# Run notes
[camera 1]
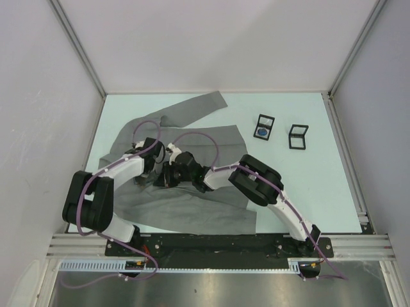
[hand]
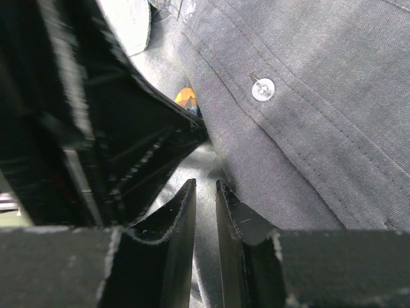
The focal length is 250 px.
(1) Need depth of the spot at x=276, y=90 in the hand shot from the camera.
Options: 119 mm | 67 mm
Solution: 119 mm
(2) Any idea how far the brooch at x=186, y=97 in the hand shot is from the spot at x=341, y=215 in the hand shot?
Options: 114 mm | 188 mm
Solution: 114 mm
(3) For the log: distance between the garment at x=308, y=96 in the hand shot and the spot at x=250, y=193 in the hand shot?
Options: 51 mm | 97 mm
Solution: 51 mm
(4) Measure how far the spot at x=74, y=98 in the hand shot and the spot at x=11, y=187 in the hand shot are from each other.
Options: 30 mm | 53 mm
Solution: 30 mm
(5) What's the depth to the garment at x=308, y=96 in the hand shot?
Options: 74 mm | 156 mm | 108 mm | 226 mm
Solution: 108 mm
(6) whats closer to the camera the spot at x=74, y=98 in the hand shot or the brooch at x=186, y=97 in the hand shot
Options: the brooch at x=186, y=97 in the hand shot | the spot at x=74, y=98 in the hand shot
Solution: the spot at x=74, y=98 in the hand shot
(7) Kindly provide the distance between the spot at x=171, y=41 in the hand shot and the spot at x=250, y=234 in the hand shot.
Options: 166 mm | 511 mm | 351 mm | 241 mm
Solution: 166 mm
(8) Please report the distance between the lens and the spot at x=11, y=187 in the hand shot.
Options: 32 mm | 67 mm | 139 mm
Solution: 67 mm
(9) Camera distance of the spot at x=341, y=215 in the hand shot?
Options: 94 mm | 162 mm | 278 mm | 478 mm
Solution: 94 mm
